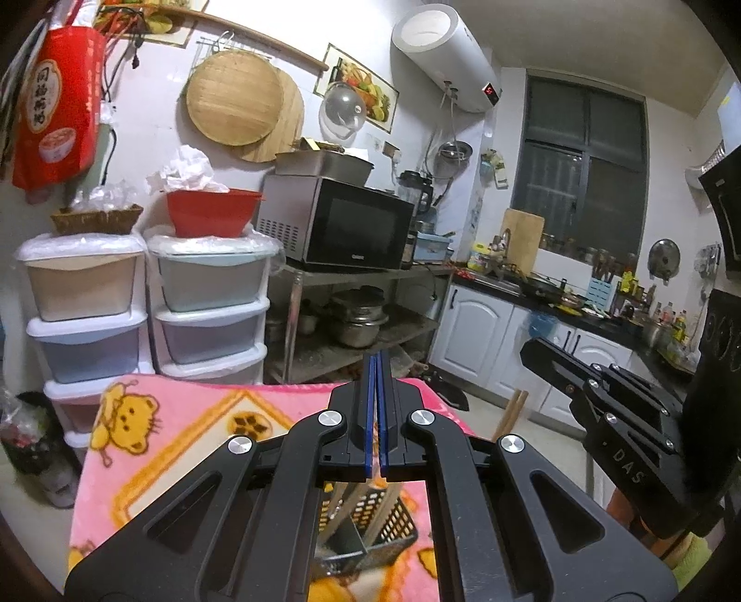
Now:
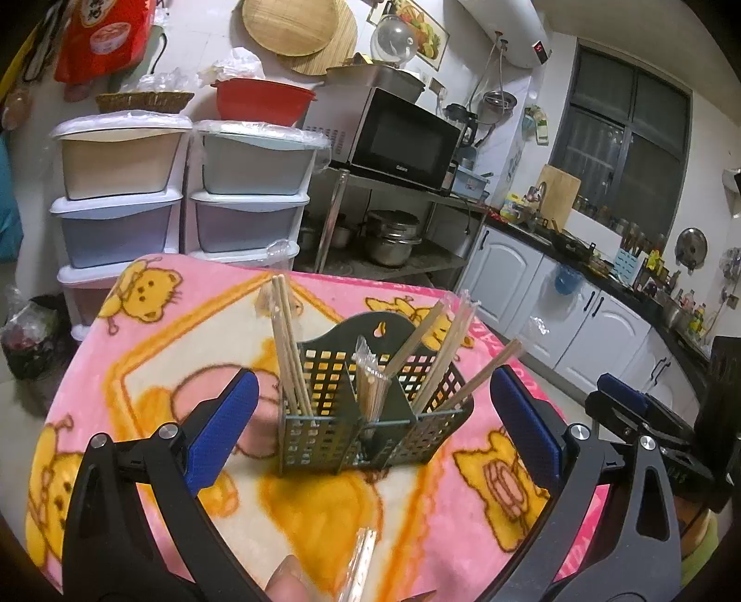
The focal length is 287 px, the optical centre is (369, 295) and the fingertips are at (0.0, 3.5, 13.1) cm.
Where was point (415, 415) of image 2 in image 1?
[366, 549]
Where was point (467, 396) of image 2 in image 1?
[413, 525]
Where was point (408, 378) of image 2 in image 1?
[360, 518]
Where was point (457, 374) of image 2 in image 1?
[404, 507]
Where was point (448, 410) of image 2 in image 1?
[396, 540]
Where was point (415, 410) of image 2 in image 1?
[366, 543]
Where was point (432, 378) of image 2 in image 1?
[381, 513]
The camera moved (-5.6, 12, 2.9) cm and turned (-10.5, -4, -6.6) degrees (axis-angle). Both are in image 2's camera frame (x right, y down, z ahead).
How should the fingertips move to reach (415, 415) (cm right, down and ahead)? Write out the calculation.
Match in image 1: (366, 549)
Lens distortion: too large to triangulate
Estimated depth ≈ 23.0 cm
Right of the camera ≈ 4.0 cm
Down from the camera ≈ 10.4 cm
From the fingertips = (right, down, depth) - fingertips = (4.0, 10.4, 23.0) - (0.0, 3.5, 13.1) = (4.0, 6.9, 9.9) cm
Would the fingertips close on that exact spot? no
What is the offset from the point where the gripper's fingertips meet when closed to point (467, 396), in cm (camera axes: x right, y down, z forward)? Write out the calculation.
Match in image 1: (413, 525)
Lens distortion: too large to triangulate
Estimated depth ≈ 25.4 cm
Right of the camera ≈ 9.5 cm
Down from the camera ≈ 9.8 cm
From the fingertips = (right, down, depth) - fingertips = (9.5, 9.8, 25.4) - (0.0, 3.5, 13.1) = (9.5, 6.3, 12.3) cm
Would the fingertips close on that exact spot? no
